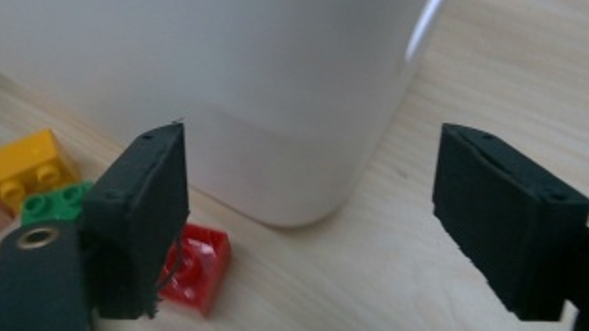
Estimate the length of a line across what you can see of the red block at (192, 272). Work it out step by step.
Physical size ≈ 3.0 cm
Opposite edges: (180, 303), (210, 230)
Size in the image = √((210 - 180)² + (303 - 230)²) = 79 px
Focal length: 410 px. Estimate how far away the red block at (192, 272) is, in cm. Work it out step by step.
Distance from the camera = focal length × physical size / size in the image = 410 × 3.0 / 79 = 15.6 cm
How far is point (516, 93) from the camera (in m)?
0.244
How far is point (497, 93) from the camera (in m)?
0.244
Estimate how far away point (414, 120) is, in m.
0.232
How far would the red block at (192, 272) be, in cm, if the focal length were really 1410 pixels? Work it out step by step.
Distance from the camera = focal length × physical size / size in the image = 1410 × 3.0 / 79 = 53.5 cm
